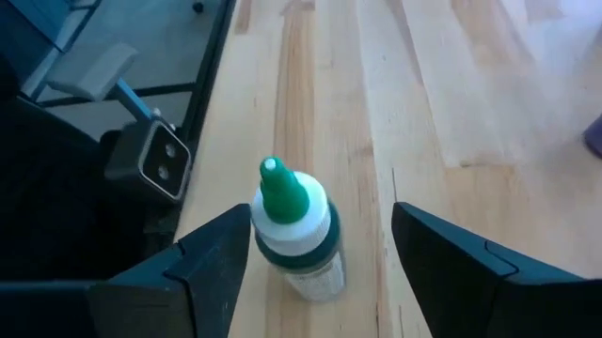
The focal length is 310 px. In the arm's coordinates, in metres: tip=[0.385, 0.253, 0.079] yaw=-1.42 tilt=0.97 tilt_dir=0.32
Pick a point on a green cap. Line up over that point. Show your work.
Green cap: at (285, 197)
Going straight down, the gripper lands at: (329, 220)
Error right in the image: about -0.010 m
Error up in the image: about 0.000 m
Image right, in the arm's axes = (cos(yaw), sin(yaw)) = (cos(-1.42), sin(-1.42)) = (0.150, -0.989)
Image up, in the arm's axes = (-sin(yaw), cos(yaw)) = (0.989, 0.150)
Move = error right * image right + error up * image up = -0.010 * (0.150, -0.989) + 0.000 * (0.989, 0.150) = (-0.002, 0.010) m
Target = tip + move = (0.385, 0.253) + (-0.002, 0.010) = (0.383, 0.263) m
Length of the move = sqrt((-0.002)^2 + 0.010^2) = 0.010 m
Lined up before moving (within 0.02 m)? 0.010 < 0.02, so yes
